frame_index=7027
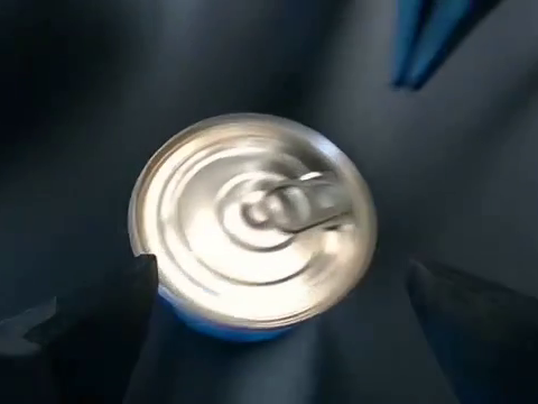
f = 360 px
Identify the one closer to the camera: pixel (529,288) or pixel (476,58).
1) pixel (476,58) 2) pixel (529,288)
2
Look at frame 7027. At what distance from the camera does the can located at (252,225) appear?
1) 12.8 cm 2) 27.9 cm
1
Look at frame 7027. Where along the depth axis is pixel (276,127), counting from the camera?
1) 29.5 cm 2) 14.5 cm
2
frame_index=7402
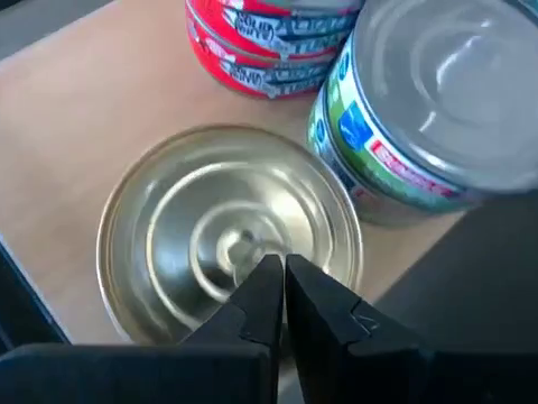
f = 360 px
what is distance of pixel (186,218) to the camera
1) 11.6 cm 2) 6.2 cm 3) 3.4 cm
1
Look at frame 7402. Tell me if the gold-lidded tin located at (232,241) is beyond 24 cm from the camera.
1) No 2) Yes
1
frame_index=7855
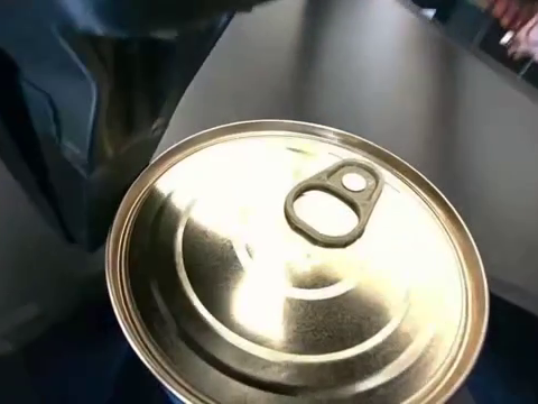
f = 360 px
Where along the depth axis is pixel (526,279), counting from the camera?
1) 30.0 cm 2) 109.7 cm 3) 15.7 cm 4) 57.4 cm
3
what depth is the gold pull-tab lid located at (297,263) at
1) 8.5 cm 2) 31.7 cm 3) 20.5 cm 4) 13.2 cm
1
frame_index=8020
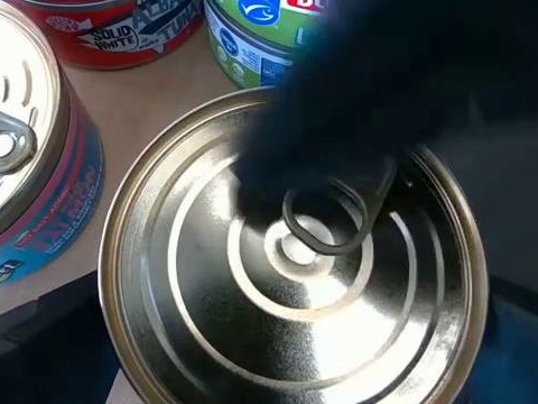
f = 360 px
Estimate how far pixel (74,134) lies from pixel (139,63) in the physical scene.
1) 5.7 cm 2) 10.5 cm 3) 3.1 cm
1
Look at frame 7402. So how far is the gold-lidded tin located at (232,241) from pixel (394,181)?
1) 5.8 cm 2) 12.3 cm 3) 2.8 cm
1
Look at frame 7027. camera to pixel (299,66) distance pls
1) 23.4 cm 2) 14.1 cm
1
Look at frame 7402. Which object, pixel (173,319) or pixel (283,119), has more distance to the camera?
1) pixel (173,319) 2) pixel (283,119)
2
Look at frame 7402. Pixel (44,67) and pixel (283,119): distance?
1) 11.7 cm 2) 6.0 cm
1
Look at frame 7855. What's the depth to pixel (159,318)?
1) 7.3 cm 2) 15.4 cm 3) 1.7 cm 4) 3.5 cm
1
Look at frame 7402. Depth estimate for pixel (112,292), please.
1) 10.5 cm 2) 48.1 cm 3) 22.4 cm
1
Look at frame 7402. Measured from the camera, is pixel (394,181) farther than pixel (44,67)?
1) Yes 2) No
2
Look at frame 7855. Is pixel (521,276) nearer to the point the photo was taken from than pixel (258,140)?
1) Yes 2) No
2
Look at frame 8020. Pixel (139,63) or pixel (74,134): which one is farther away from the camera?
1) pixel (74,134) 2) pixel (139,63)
2
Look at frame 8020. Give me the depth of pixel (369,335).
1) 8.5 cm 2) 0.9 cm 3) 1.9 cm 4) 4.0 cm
1
